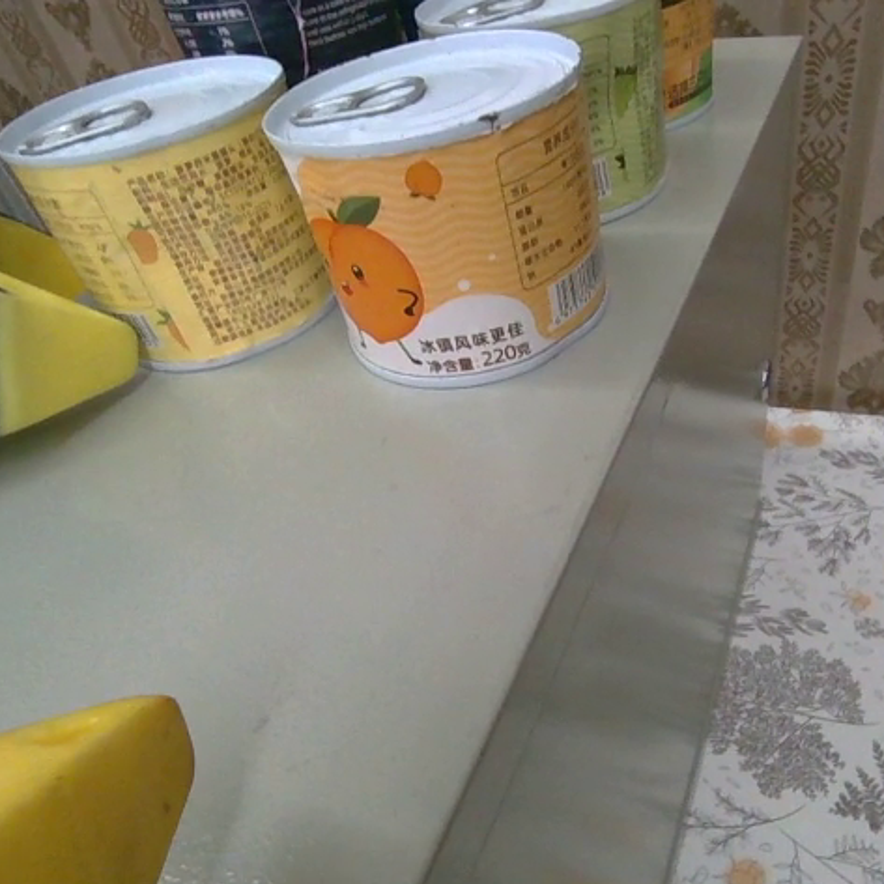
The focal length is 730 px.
If you numbered the pineapple can located at (150, 169) and the peach can located at (436, 157) from left to right, which would get number 1: the peach can located at (436, 157) or the pineapple can located at (150, 169)? Format: JSON
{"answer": "the pineapple can"}
Is the peach can located at (436, 157)'s pixel column index in the image higher than the pineapple can located at (150, 169)'s? Format: JSON
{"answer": "yes"}
